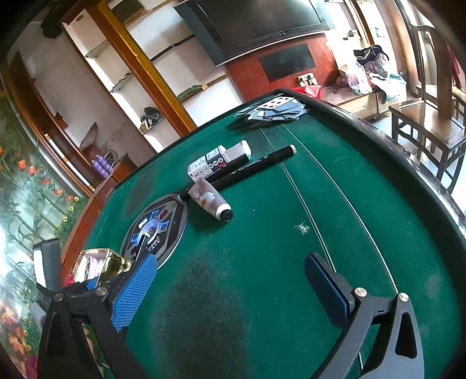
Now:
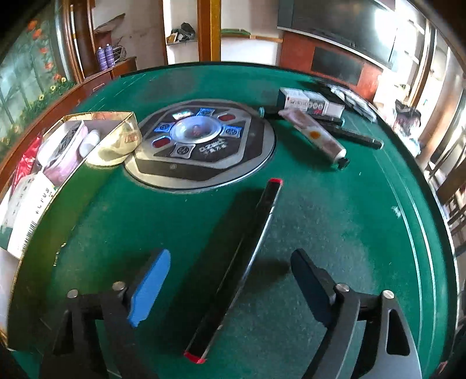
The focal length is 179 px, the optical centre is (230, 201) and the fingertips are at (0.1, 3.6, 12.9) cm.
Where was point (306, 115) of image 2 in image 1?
[204, 182]
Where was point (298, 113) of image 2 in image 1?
[200, 183]
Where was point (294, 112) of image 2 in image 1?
[198, 184]
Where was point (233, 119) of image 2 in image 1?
[166, 213]
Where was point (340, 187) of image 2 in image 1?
[226, 239]
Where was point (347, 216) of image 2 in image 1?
[227, 265]
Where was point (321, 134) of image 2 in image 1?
[207, 199]
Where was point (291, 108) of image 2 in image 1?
[197, 181]
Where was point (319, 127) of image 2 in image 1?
[207, 192]
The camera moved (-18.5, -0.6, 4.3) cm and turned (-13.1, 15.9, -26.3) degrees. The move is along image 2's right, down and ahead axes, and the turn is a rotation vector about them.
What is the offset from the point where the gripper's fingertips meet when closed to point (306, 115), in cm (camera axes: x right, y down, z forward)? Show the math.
Match in image 1: (204, 182)
Lens distortion: too large to triangulate
Depth by eye ≈ 20.5 cm
Right of the camera ≈ 10.2 cm
Down from the camera ≈ -11.4 cm
Offset = (right, down, depth) − fingertips = (10.2, -11.4, 20.5) − (0.1, 3.6, 12.9) = (10.1, -15.0, 7.6) cm
Between the fingers? no
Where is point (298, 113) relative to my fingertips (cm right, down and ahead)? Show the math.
Match in image 1: (200, 183)
Lens distortion: too large to triangulate
Depth by eye ≈ 21.0 cm
Right of the camera ≈ 9.3 cm
Down from the camera ≈ -12.0 cm
Offset = (right, down, depth) − fingertips = (9.3, -12.0, 21.0) − (0.1, 3.6, 12.9) = (9.2, -15.6, 8.1) cm
Between the fingers? no
